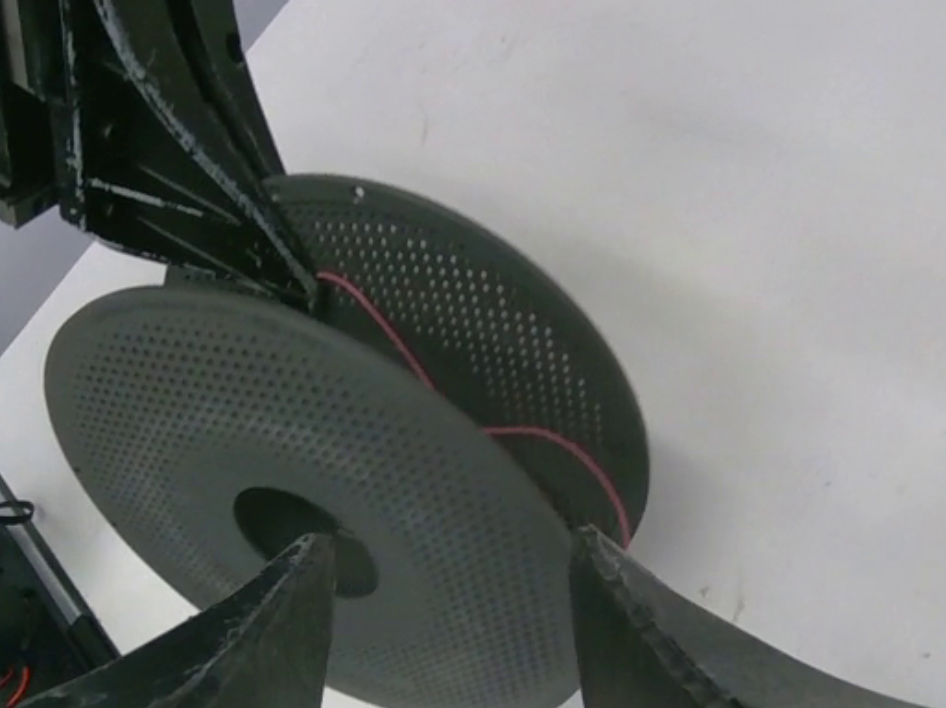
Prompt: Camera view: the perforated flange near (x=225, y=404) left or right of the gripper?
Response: left

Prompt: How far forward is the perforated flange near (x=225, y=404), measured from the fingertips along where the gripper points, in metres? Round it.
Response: 0.07 metres

